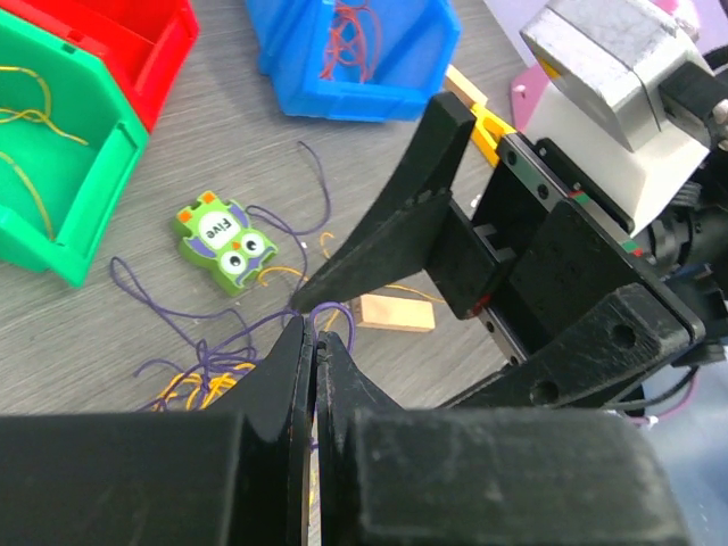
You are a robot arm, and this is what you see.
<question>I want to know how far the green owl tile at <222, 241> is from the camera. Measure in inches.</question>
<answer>13.7 in</answer>
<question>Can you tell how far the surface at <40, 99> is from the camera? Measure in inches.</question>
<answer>11.7 in</answer>
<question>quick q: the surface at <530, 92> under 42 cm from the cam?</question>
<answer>No</answer>
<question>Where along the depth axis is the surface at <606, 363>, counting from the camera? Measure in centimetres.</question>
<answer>15.6 cm</answer>
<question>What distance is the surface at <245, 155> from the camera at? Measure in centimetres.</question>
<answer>40.7 cm</answer>
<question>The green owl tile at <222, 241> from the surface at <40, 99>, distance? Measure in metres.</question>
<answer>0.146 m</answer>
